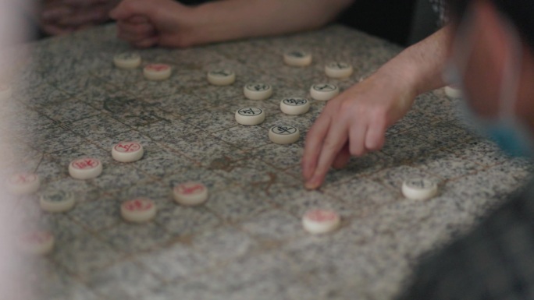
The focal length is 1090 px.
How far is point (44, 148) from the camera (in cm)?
141.7
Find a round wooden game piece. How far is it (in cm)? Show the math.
Location: (321, 220)
Opposite edges: (302, 222), (339, 220)
Span in the image = sqrt((339 - 302)^2 + (222 - 220)^2) = 37 px
Actual span ≈ 4.2 cm
Depth = focal length * actual span / span in the image = 1090 * 4.2 / 37 = 123.7 cm
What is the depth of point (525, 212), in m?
1.15
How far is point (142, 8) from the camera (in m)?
1.76
